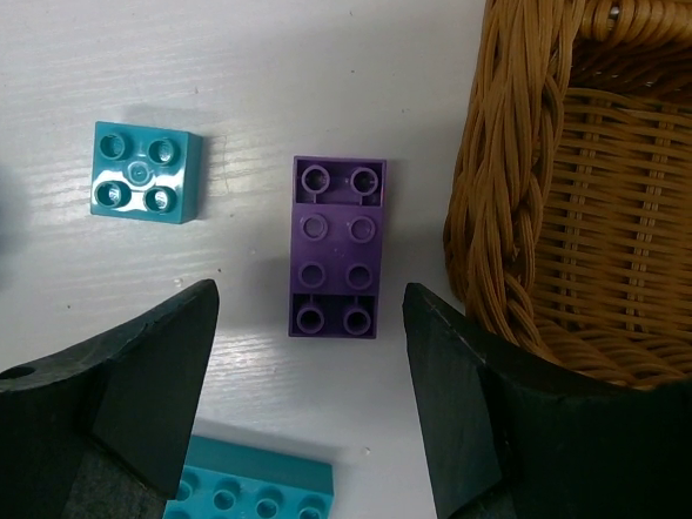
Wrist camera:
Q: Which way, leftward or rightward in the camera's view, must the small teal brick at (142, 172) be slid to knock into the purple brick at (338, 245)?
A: rightward
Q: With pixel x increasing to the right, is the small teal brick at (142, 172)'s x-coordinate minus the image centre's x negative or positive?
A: negative
